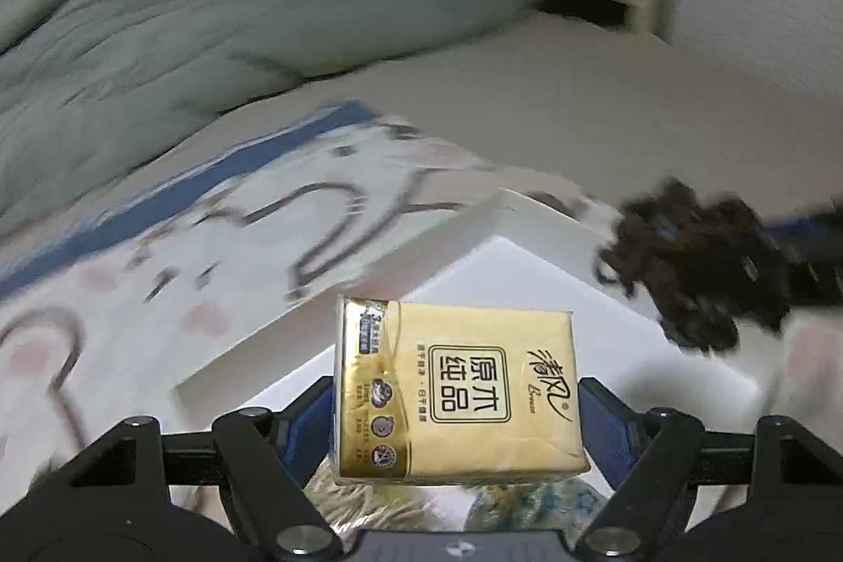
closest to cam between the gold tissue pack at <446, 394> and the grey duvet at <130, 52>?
the gold tissue pack
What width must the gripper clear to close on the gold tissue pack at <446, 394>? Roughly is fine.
63 mm
